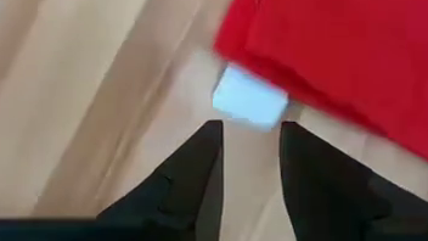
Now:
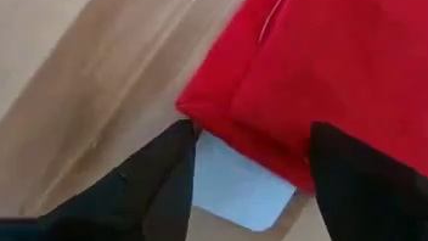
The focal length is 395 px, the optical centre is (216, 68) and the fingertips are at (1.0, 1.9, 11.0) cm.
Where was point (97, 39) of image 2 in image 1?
[158, 14]
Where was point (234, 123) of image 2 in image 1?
[248, 57]
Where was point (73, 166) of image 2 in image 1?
[152, 94]
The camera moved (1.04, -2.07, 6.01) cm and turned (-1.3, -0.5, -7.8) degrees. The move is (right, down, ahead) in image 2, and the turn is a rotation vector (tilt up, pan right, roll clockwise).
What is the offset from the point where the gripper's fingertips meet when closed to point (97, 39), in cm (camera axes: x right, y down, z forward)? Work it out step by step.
Match in image 1: (158, 14)
Lens distortion: small
Corrected for the turn = (158, 14) rotated by (1.3, 0.5, 7.8) degrees = (170, -2)
Disparity in x = 170 - 97 = 73 px
Pixels from centre = 170 - 216 = -46 px
Depth = (focal length * move right - pixels from centre * move ahead) / disparity = (395 * 1.04 - (-46) * 6.01) / 73 = (410.8 - (-276.46)) / 73 = 687.26 / 73 = 9.4 cm
Right of the camera = (x - centre x) * depth / focal length = (97 - 216) * 9.4 / 395 = -2.8 cm
Down from the camera = (y - centre y) * depth / focal length = (39 - 68) * 9.4 / 395 = -0.7 cm
From the fingertips = (right, down, depth) - fingertips = (-2.8, -0.7, 9.4) - (1.0, 1.9, 11.0) = (-3.8, -2.6, -1.6) cm
Between the fingers? no
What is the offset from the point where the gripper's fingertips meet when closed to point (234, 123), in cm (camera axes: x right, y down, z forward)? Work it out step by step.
Match in image 1: (248, 57)
Lens distortion: small
Corrected for the turn = (248, 57) rotated by (1.3, 0.5, 7.8) degrees = (253, 53)
Disparity in y = 53 - 123 = -70 px
Pixels from centre = 53 - 68 = -15 px
Depth = (focal length * move down - pixels from centre * move ahead) / disparity = (395 * (-2.07) - (-15) * 6.01) / (-70) = (-817.65 - (-90.15)) / (-70) = -727.5 / (-70) = 10.4 cm
Right of the camera = (x - centre x) * depth / focal length = (234 - 216) * 10.4 / 395 = 0.5 cm
Down from the camera = (y - centre y) * depth / focal length = (123 - 68) * 10.4 / 395 = 1.4 cm
From the fingertips = (right, down, depth) - fingertips = (0.5, 1.4, 10.4) - (1.0, 1.9, 11.0) = (-0.5, -0.5, -0.6) cm
Between the fingers? yes
